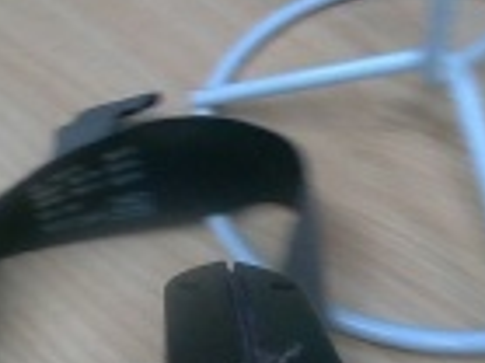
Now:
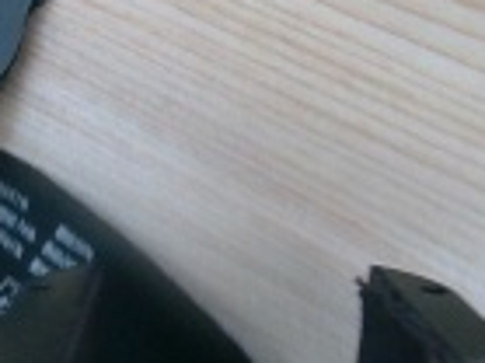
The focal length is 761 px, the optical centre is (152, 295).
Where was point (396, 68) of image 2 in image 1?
out of view
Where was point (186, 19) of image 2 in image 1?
out of view
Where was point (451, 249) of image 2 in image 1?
out of view
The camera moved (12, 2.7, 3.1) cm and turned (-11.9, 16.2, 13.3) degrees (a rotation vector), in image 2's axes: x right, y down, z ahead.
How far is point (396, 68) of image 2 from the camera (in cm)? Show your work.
Match in image 1: out of view, so can't triangulate
Depth by eye ≈ 15.6 cm
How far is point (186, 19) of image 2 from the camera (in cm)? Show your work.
Match in image 1: out of view, so can't triangulate
Depth by eye ≈ 15.9 cm
